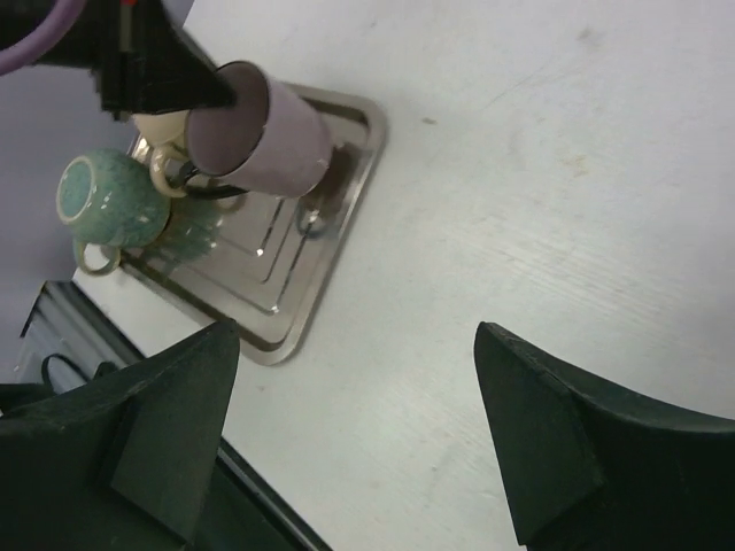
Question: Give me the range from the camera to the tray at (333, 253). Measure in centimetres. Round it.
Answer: 40

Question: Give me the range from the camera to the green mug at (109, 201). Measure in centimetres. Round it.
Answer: 46

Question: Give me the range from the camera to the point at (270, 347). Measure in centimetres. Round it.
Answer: 42

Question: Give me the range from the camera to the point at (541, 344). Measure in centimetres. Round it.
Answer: 31

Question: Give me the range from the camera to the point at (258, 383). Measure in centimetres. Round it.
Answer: 42

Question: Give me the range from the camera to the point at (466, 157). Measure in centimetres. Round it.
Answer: 35

